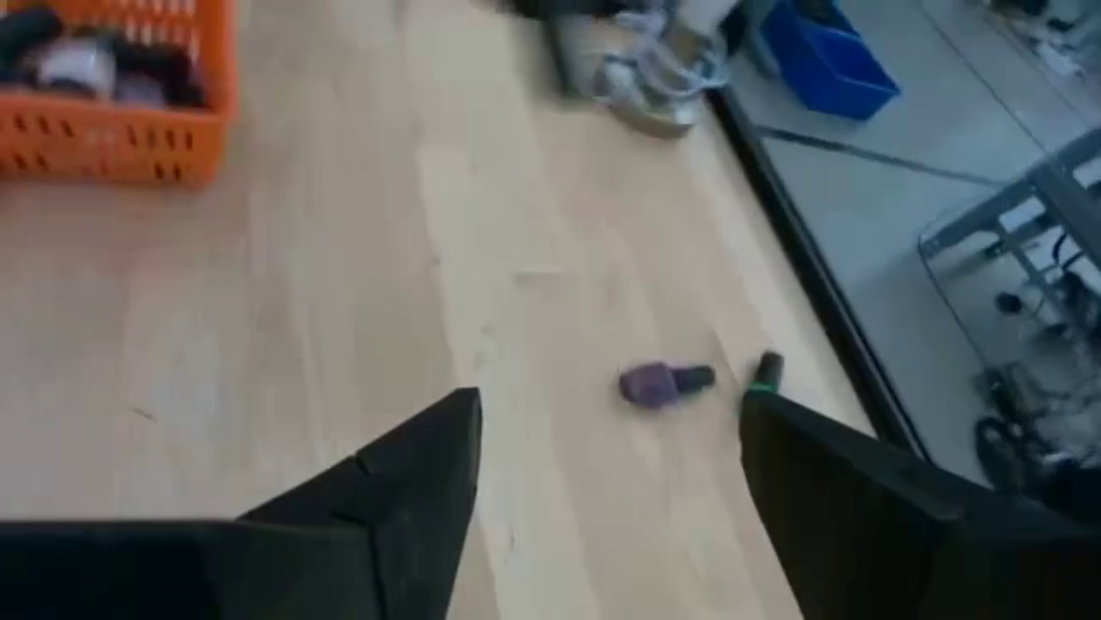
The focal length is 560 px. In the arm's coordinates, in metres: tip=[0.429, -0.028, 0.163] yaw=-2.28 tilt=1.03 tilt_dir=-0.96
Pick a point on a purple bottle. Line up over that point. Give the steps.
Purple bottle: pixel (663, 383)
Where the gripper would land: (428, 563)
Offset right in the picture ~ 0.117 m
Offset up in the picture ~ 0.102 m
Picture right, in the arm's axes = (cos(yaw), sin(yaw)) = (cos(-2.28), sin(-2.28)) = (-0.651, -0.759)
Picture up, in the arm's axes = (-sin(yaw), cos(yaw)) = (0.759, -0.651)
Move = offset right * picture right + offset up * picture up = 0.117 * (-0.651, -0.759) + 0.102 * (0.759, -0.651) = (0.001, -0.155) m
Goal = tip + move = (0.429, -0.028) + (0.001, -0.155) = (0.430, -0.183) m
Length of the move = sqrt(0.001**2 + (-0.155)**2) = 0.155 m
Lined up already (within 0.02 m)? 0.155 >= 0.02, so no
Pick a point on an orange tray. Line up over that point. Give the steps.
Orange tray: pixel (112, 119)
Where the gripper would land: (428, 563)
Offset right in the picture ~ -0.162 m
Offset up in the picture ~ 0.144 m
Picture right, in the arm's axes = (cos(yaw), sin(yaw)) = (cos(-2.28), sin(-2.28)) = (-0.651, -0.759)
Picture up, in the arm's axes = (-sin(yaw), cos(yaw)) = (0.759, -0.651)
Move = offset right * picture right + offset up * picture up = -0.162 * (-0.651, -0.759) + 0.144 * (0.759, -0.651) = (0.215, 0.029) m
Goal = tip + move = (0.429, -0.028) + (0.215, 0.029) = (0.644, 0.001) m
Length of the move = sqrt(0.215**2 + 0.029**2) = 0.217 m
Lined up already (within 0.02 m)? 0.217 >= 0.02, so no
